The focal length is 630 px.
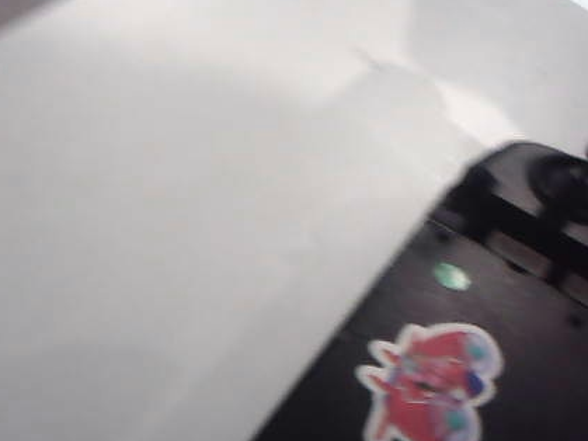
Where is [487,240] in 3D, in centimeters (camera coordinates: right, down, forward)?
(6.1, 0.7, 20.8)

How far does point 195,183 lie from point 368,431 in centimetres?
10.4

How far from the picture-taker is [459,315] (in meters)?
0.187

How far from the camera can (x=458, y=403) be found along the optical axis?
0.169m

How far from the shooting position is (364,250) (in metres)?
0.226

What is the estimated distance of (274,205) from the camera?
225 mm

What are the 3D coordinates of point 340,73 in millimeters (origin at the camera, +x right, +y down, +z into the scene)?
(20, -64, 281)

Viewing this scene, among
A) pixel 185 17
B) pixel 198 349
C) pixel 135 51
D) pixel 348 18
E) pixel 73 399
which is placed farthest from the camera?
pixel 348 18

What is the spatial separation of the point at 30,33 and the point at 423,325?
178 millimetres

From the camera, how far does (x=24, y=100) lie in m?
0.217

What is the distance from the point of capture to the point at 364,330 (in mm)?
175

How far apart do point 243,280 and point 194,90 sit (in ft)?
0.280

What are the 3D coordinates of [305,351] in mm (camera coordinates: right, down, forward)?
(3, 40, 195)

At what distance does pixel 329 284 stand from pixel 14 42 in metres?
0.146

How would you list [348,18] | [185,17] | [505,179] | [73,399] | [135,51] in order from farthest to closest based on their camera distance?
[348,18] > [185,17] > [135,51] > [505,179] > [73,399]

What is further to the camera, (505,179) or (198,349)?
(505,179)

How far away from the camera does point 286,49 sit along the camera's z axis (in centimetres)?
27.9

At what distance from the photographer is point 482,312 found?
190mm

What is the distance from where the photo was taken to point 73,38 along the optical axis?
9.55 inches

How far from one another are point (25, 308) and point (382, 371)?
0.327 ft

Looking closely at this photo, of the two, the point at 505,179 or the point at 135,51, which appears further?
the point at 135,51

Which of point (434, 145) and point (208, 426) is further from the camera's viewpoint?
point (434, 145)

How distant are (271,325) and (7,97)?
120mm
